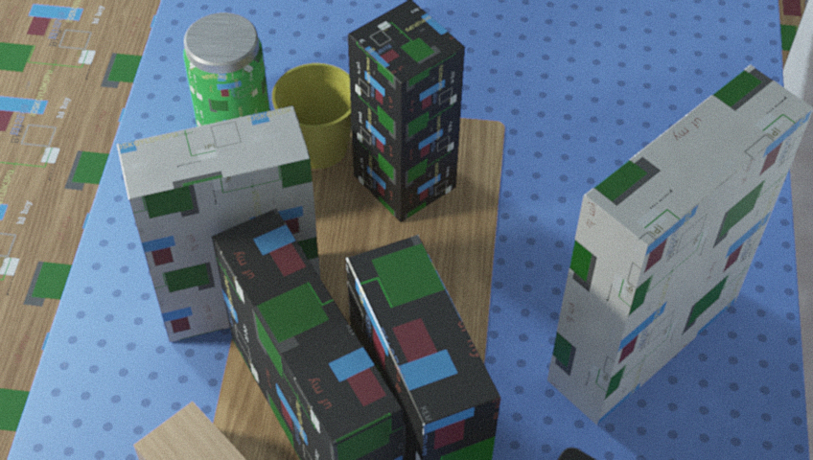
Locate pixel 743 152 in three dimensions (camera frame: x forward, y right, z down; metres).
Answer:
(0.955, 0.254, -0.058)

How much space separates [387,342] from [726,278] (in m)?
0.350

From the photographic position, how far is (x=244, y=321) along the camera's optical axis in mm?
1068

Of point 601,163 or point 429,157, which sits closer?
point 429,157

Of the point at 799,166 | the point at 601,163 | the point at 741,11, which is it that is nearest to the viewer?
the point at 601,163

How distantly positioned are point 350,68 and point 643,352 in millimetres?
367

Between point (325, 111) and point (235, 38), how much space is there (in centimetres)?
13.6

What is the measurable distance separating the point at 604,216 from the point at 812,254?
2.056ft

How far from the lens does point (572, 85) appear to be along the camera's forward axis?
136.9cm

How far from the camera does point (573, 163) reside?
4.286 ft

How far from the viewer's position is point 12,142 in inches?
91.69

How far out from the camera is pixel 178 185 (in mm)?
1006

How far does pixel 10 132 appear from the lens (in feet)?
7.685

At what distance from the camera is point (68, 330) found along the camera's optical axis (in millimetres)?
1185

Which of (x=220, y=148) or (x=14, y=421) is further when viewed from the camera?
(x=14, y=421)

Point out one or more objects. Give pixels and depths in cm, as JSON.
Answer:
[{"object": "box", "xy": [303, 348], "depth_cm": 98.1}]

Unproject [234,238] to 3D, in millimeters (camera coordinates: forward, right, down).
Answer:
(1042, -141, 7)

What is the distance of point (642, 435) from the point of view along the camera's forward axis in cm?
112.6
